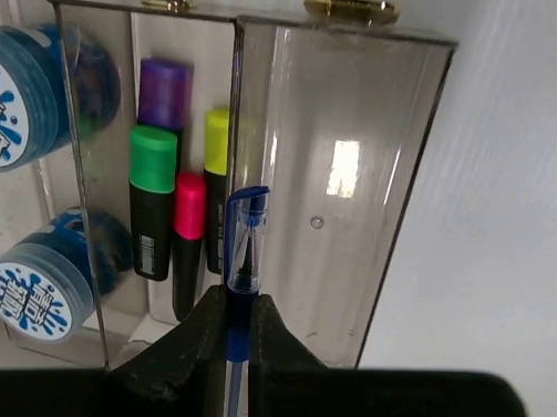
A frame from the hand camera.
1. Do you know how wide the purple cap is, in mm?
26 mm
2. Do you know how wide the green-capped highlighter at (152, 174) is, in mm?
25 mm
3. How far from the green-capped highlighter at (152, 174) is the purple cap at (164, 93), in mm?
43 mm
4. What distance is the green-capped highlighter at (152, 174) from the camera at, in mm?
238 mm
